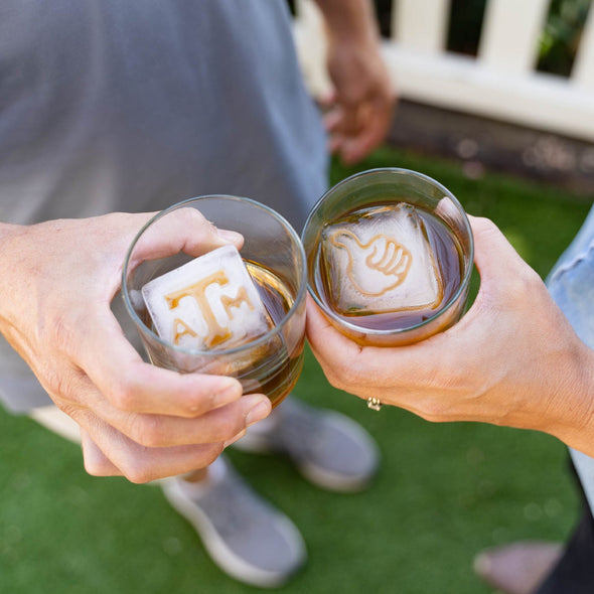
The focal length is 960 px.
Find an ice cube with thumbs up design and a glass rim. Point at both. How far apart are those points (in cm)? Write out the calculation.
Ice cube with thumbs up design: pixel (381, 263), depth ≈ 44.6 cm
Glass rim: pixel (240, 347), depth ≈ 39.9 cm
Difference in the image plane ≈ 7.3 cm
Depth difference = 44.6 − 39.9 = 4.7 cm
Straight-line distance = √(difference in the image plane² + depth difference²) = √(7.3² + 4.7²) = 8.7 cm
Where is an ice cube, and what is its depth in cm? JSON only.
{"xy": [207, 303], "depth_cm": 42.4}
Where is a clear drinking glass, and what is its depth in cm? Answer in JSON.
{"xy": [263, 268], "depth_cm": 47.0}
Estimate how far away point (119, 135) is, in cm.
52.1
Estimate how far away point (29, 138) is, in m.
0.51
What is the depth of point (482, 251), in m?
0.45
